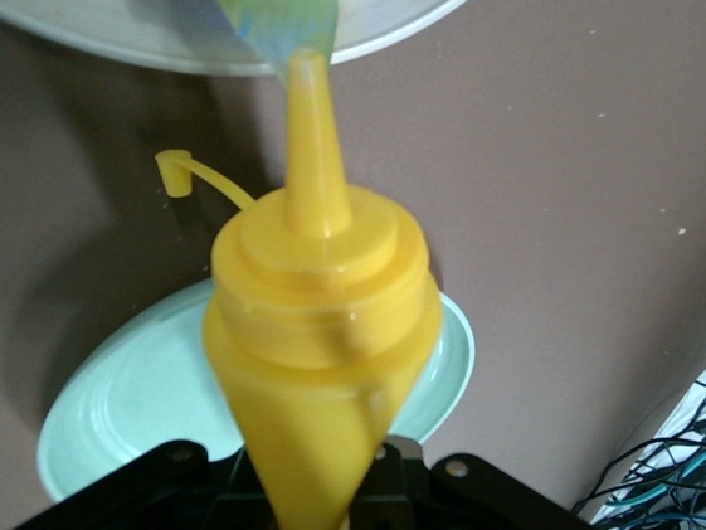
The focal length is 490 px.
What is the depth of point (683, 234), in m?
0.320
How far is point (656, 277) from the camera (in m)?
0.342
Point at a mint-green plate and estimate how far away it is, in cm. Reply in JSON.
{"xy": [145, 390], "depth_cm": 21.1}
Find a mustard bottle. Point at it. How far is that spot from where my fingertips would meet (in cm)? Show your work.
Where the fingertips would meet: at (349, 416), depth ≈ 16.4 cm
Mustard bottle: at (321, 330), depth ≈ 8.3 cm
Forward = object depth - fingertip depth = 8.3 - 16.4 = -8.1 cm
Right of the fingertips ≈ 0.1 cm
Down from the fingertips ≈ -4.4 cm
Straight-line distance = √(forward² + right² + down²) = √((-8.1)² + 0.1² + (-4.4)²) = 9.2 cm
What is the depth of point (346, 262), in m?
0.085
